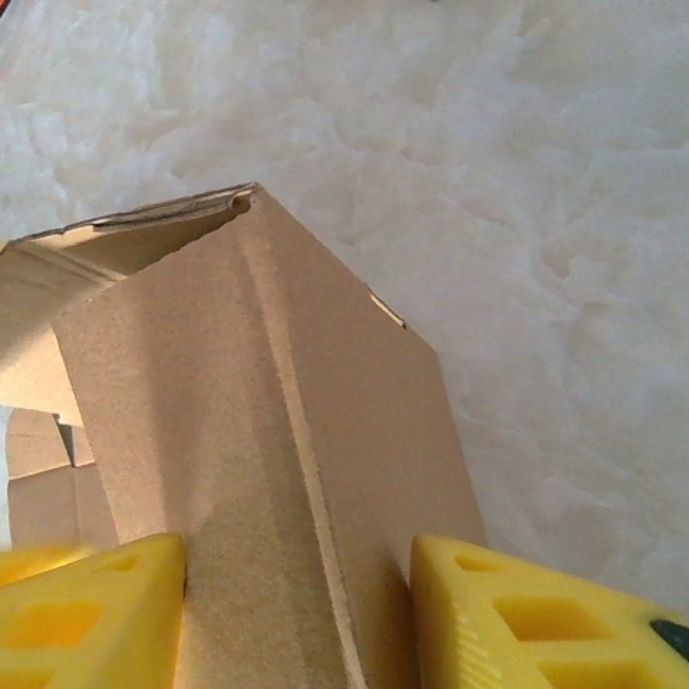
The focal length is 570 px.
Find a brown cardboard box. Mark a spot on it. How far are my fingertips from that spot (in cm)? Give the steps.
Where the fingertips would meet: at (299, 563), depth: about 9.3 cm
Brown cardboard box: at (264, 415), depth: about 8.3 cm
Forward = object depth - fingertip depth = 8.3 - 9.3 = -1.0 cm
Right of the fingertips: about -0.5 cm
Down from the fingertips: about -2.6 cm
Straight-line distance = sqrt(forward^2 + right^2 + down^2) = sqrt((-1.0)^2 + (-0.5)^2 + (-2.6)^2) = 2.8 cm
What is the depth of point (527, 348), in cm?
20.7
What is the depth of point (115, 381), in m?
0.100
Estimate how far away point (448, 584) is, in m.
0.074
